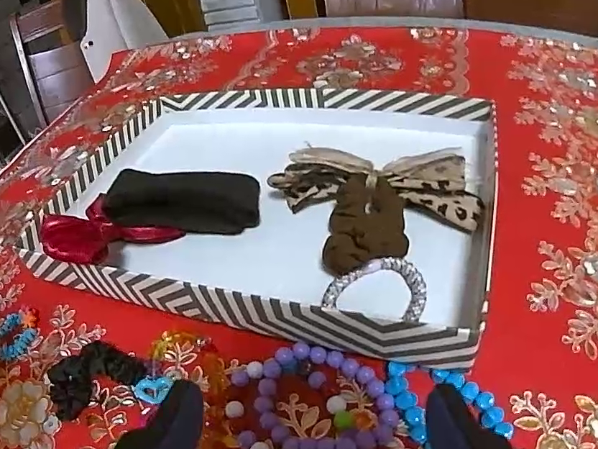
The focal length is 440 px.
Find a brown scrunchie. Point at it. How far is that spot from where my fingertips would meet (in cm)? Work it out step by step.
Where the fingertips would meet: pixel (314, 398), depth: about 12.9 cm
Brown scrunchie: pixel (367, 221), depth: about 25.5 cm
Ahead = object depth - fingertip depth = 25.5 - 12.9 = 12.6 cm
Right of the fingertips: about 3.2 cm
Down from the fingertips: about -6.9 cm
Distance = sqrt(ahead^2 + right^2 + down^2) = sqrt(12.6^2 + 3.2^2 + (-6.9)^2) = 14.7 cm
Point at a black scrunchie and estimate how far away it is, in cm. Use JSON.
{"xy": [72, 376], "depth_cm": 22.5}
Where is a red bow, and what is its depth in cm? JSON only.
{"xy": [76, 240], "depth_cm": 25.7}
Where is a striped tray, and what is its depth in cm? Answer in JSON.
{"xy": [423, 344], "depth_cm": 19.3}
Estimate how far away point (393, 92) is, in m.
0.337
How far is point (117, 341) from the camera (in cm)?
26.1
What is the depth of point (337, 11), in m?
0.971
